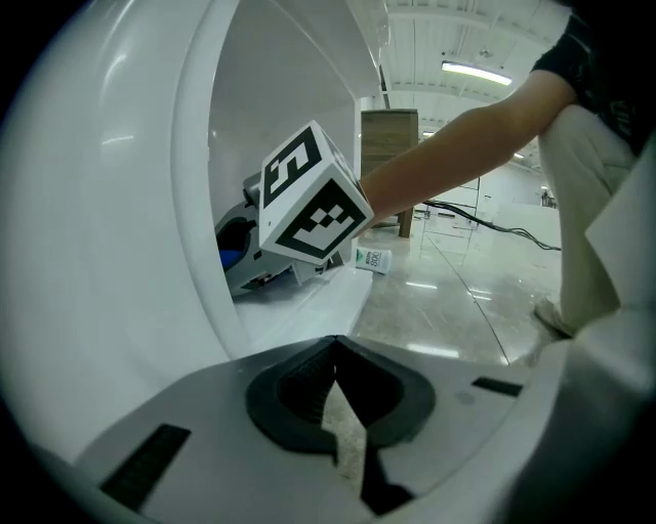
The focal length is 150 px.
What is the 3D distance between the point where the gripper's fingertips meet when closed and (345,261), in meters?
0.189

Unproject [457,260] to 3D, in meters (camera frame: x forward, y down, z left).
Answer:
(0.525, -0.003, -0.523)

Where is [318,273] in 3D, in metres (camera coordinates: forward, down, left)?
(0.158, 0.013, 0.011)

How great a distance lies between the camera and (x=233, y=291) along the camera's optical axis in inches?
5.47

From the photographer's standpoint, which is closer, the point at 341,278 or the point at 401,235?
the point at 341,278

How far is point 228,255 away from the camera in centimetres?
15.7

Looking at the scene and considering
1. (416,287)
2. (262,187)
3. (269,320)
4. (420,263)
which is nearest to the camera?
(262,187)

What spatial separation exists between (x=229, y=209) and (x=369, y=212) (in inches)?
8.94

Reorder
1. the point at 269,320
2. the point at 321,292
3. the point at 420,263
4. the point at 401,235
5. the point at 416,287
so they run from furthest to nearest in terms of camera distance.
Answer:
the point at 401,235 → the point at 420,263 → the point at 416,287 → the point at 321,292 → the point at 269,320

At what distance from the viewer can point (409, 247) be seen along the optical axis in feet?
2.242

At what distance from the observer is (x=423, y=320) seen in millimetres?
244

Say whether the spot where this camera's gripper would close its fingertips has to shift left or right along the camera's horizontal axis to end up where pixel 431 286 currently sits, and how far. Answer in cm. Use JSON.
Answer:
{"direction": "right", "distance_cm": 25.4}

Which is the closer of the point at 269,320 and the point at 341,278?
the point at 269,320

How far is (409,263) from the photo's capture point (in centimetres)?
49.3

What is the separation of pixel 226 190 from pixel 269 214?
19.1 centimetres

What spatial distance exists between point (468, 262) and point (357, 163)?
23.91 inches

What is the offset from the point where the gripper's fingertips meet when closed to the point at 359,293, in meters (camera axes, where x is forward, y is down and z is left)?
(0.139, 0.000, -0.042)

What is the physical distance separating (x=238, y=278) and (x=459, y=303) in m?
0.411

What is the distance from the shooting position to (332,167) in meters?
0.070

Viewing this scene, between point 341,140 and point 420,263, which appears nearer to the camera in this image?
point 341,140

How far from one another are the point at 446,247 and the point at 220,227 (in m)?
0.925

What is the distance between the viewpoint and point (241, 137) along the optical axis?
197mm

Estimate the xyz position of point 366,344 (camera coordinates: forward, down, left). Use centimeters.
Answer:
(9.2, 5.4, -2.4)

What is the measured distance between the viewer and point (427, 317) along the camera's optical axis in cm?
25.0

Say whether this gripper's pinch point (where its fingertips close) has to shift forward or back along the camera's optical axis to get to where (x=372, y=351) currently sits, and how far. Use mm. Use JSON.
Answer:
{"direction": "back", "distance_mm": 29}

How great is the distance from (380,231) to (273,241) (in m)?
1.041

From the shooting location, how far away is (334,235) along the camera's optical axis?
0.113 meters
